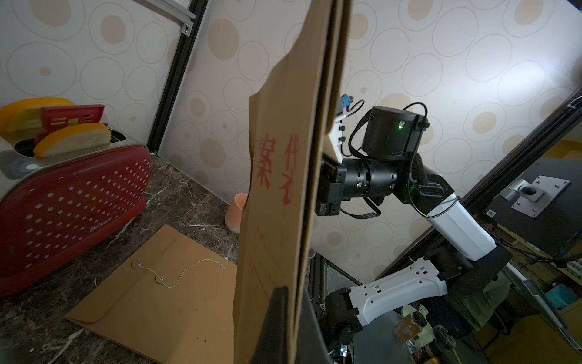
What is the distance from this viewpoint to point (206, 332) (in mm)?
398

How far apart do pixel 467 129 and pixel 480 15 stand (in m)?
0.270

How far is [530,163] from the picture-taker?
0.578 m

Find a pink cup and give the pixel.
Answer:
(236, 214)

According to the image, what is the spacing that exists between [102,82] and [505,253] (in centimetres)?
94.9

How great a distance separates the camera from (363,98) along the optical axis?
62.8 cm

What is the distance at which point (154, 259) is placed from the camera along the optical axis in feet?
1.474

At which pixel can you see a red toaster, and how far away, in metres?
(72, 202), 0.310 metres

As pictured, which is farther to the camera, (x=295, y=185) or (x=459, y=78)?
(x=459, y=78)

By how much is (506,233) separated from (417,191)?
73.0 cm

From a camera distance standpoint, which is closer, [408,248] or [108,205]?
[108,205]

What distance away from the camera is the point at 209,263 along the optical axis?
1.687 ft

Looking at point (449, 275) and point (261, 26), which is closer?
point (449, 275)

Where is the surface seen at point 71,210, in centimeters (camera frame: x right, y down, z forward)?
(-33.7, 4.1, 31.6)

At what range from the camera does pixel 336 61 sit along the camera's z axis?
0.220 ft

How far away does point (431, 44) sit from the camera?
55.7 centimetres

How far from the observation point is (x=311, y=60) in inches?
2.76

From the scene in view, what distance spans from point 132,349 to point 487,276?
633mm

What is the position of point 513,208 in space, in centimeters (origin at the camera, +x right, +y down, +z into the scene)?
(72.1, 7.9, 64.9)
